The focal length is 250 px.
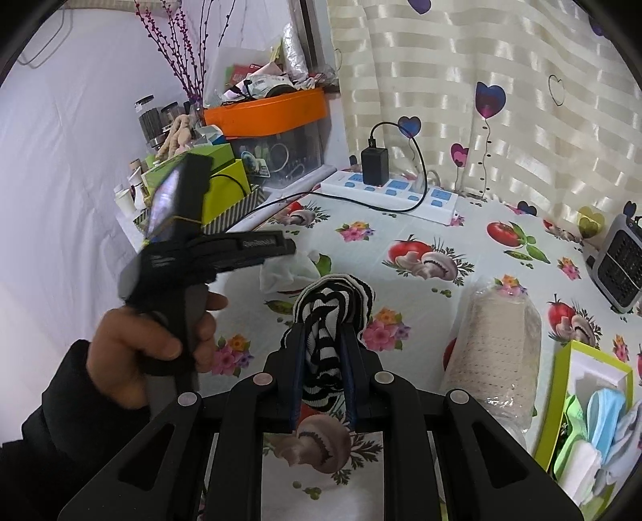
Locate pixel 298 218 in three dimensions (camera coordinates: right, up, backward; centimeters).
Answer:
(-3.6, 8.8, -42.5)

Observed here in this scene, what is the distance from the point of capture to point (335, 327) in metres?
0.12

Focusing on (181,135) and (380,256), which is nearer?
(380,256)

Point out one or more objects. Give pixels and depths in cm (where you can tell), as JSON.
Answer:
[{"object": "small grey heater", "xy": [618, 265]}, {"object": "wrapped beige roll", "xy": [494, 353], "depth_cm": 14.3}, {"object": "green-rimmed box", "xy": [562, 401]}, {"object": "black-and-white striped sock", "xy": [333, 305], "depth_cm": 12.8}, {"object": "orange-lidded bin", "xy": [265, 108], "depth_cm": 38.2}]

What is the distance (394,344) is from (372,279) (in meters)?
0.09

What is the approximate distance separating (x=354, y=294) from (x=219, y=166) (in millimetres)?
437

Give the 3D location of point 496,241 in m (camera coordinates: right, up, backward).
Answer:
(0.278, 0.043, -0.313)

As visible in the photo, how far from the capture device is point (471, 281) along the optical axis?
0.27 metres

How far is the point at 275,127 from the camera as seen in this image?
16.38 inches

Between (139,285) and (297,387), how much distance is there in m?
0.11

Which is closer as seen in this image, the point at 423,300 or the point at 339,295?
the point at 339,295

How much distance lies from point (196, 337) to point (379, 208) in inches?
14.02

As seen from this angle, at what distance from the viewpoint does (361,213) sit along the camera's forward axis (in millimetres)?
411

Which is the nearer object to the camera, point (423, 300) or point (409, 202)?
point (423, 300)

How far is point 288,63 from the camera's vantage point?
41.1 centimetres

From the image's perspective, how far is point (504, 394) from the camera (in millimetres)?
117

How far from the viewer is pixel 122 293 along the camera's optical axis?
5.61 inches

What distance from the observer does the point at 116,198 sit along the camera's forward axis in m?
0.62
